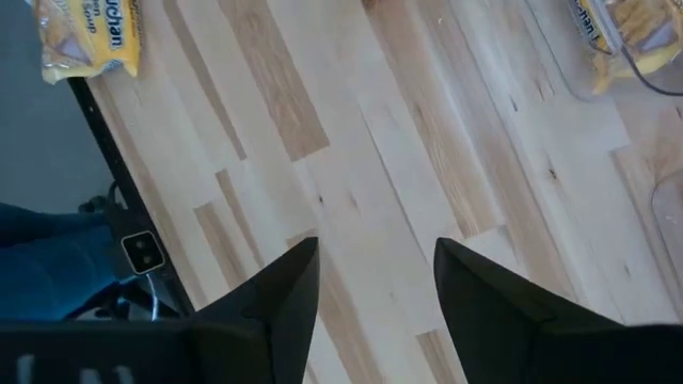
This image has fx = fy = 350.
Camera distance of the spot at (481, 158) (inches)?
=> 13.6
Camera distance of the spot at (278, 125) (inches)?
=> 14.7
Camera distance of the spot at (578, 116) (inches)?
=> 12.8
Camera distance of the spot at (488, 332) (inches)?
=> 2.9
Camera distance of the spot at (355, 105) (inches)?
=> 14.1
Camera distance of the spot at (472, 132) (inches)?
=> 13.5
